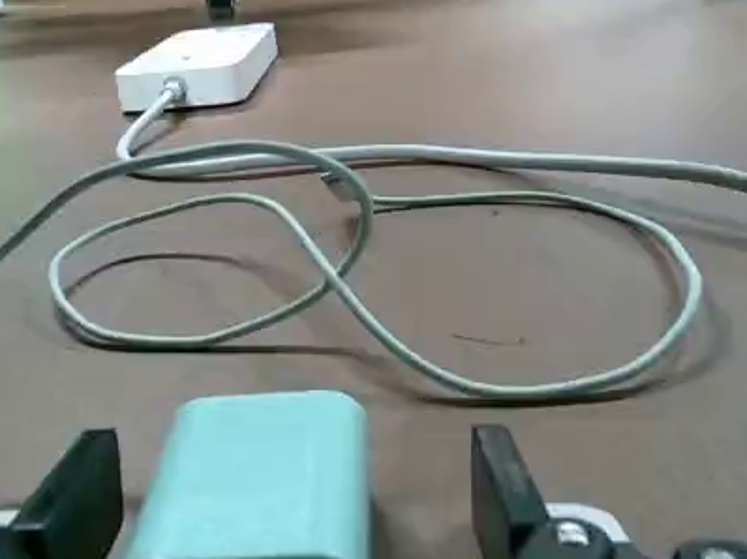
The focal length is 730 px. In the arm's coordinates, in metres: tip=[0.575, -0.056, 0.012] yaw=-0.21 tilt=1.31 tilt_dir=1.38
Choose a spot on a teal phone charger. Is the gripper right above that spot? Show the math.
Teal phone charger: pixel (248, 507)
Going straight down, the gripper lands at: (298, 445)
Offset right in the image: about -0.005 m
Offset up in the image: about -0.029 m
Image right, in the arm's axes = (cos(yaw), sin(yaw)) = (cos(-0.21), sin(-0.21)) = (0.978, -0.208)
Image up, in the arm's axes = (-sin(yaw), cos(yaw)) = (0.208, 0.978)
Move = offset right * image right + offset up * image up = -0.005 * (0.978, -0.208) + (-0.029) * (0.208, 0.978) = (-0.011, -0.027) m
New position = tip + move = (0.575, -0.056) + (-0.011, -0.027) = (0.564, -0.083) m
Distance to move = sqrt((-0.011)^2 + (-0.027)^2) = 0.029 m
Lined up (within 0.02 m)? 0.029 >= 0.02, so no
